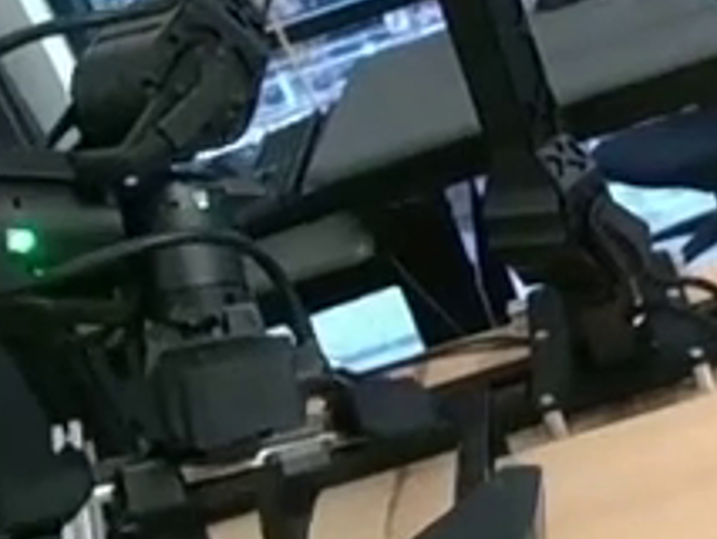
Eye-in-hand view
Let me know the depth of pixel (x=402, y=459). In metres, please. 0.791 m
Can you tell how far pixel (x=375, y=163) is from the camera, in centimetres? 108.9 cm
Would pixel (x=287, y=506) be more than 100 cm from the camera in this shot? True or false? false
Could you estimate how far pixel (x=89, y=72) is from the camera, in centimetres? 50.4 cm
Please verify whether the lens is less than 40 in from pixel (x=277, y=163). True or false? false
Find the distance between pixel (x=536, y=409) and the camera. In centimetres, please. 75.6 cm
